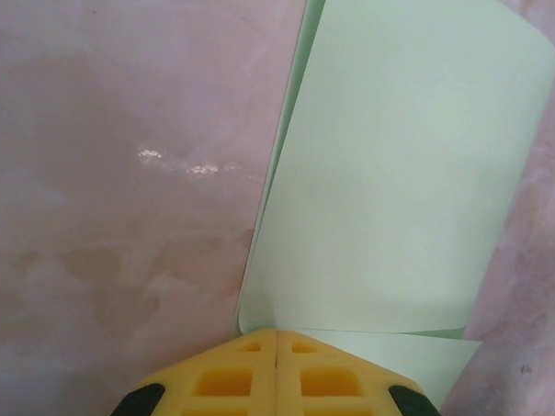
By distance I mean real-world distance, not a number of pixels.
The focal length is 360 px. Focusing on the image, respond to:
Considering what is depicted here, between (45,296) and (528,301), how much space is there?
193 millimetres

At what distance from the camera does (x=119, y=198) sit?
0.227 ft

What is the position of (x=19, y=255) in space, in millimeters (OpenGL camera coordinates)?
(-46, -8, -63)

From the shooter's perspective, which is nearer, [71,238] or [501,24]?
[71,238]

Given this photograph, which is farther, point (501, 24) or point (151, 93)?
point (501, 24)

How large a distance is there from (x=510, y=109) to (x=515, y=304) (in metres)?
0.089

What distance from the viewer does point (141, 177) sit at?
70 mm

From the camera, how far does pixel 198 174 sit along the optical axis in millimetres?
76

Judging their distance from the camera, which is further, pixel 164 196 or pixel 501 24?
pixel 501 24

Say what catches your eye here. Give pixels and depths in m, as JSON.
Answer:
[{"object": "sheet", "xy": [401, 176], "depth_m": 0.107}]

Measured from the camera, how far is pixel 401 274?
116 mm

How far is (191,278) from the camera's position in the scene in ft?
0.263

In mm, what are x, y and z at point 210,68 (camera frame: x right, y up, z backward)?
(-13, 28, -73)

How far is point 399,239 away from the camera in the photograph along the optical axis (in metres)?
0.112

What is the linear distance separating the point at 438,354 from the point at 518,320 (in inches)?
2.32

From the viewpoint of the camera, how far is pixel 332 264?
0.327 feet

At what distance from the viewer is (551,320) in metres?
0.187

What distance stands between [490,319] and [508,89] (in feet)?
0.306
